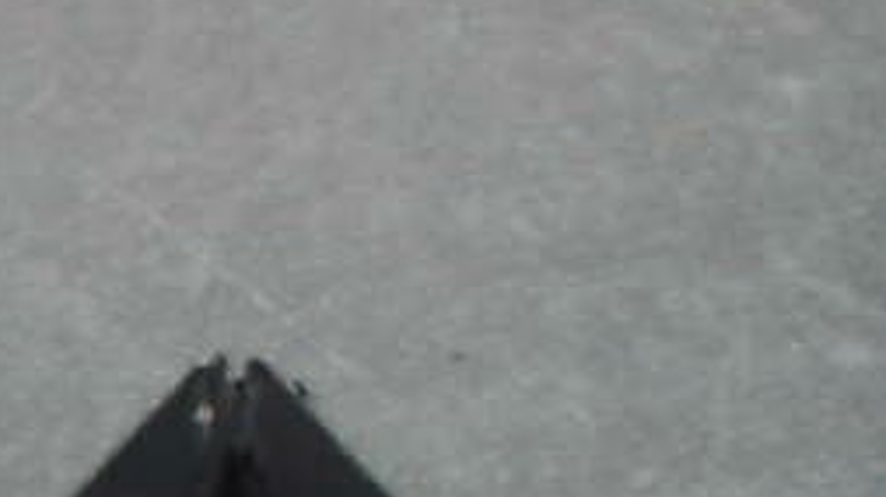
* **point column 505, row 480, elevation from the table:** 0.000 metres.
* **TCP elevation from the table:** 0.105 metres.
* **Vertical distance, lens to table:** 0.204 metres.
